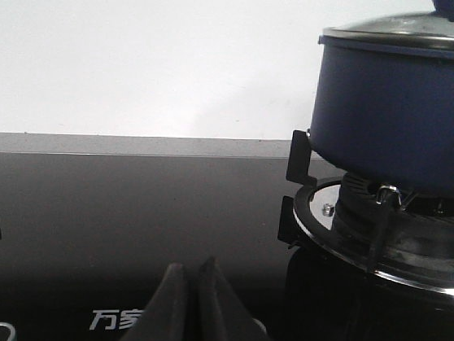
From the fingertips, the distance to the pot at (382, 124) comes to 187 millimeters.
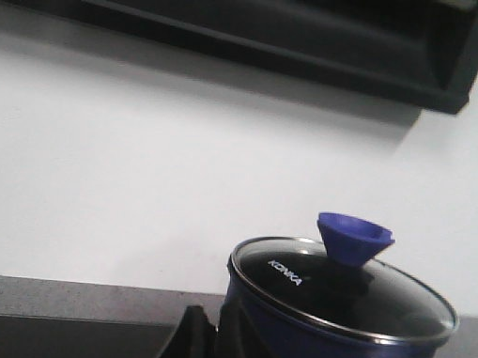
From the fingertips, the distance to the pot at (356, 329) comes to 188 millimeters.
